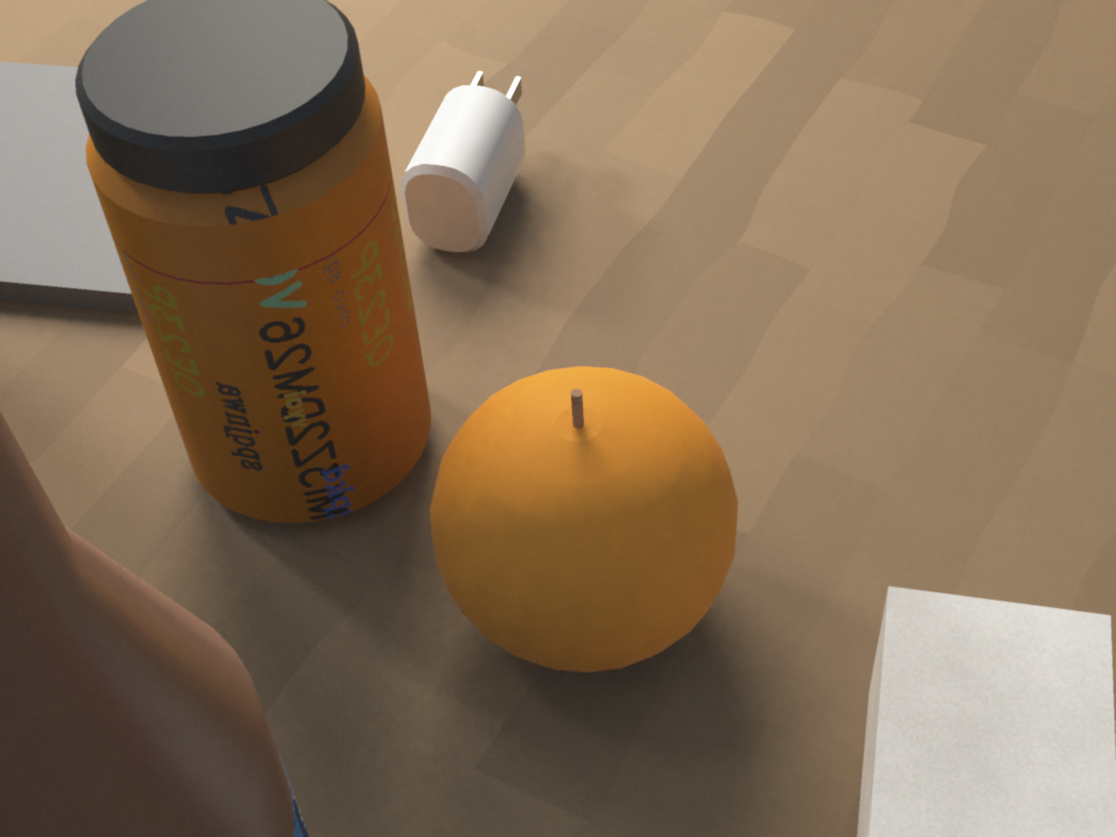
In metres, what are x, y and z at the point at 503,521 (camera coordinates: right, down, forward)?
(-0.012, 0.022, 0.338)

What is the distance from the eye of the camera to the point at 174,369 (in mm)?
374

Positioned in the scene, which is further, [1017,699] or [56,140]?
[56,140]

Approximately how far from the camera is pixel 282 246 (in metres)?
0.338

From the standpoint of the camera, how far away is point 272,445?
1.257 feet

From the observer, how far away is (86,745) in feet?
0.597

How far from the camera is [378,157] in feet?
1.148

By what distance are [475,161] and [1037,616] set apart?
21.4cm

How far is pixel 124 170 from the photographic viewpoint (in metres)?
0.331

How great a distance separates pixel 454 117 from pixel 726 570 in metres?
0.182

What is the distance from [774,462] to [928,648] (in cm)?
10.0

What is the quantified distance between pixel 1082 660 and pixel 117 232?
0.742ft

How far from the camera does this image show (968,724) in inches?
12.45

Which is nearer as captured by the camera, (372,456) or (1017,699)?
(1017,699)

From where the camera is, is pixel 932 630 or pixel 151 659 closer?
pixel 151 659

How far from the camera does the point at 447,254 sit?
1.578 feet

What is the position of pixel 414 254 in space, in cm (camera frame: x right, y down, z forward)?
(-4.4, -5.0, 48.2)
